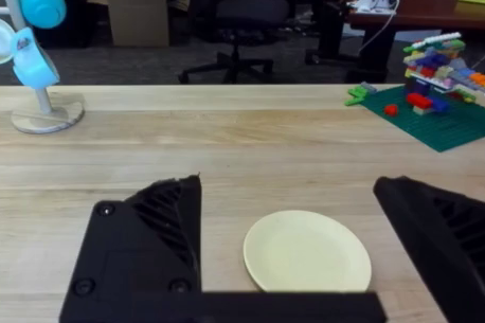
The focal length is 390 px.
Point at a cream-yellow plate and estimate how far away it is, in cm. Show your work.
Pixel: (306, 256)
Edges: (243, 250), (366, 252)
Span in pixels = √((366 - 243)² + (252 - 250)²) = 123 px
Real span ≈ 11.4 cm
Distance = focal length × real span / span in pixels = 390 × 11.4 / 123 = 36.1 cm
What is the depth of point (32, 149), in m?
0.509
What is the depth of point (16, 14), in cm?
47.4
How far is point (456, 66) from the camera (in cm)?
53.9
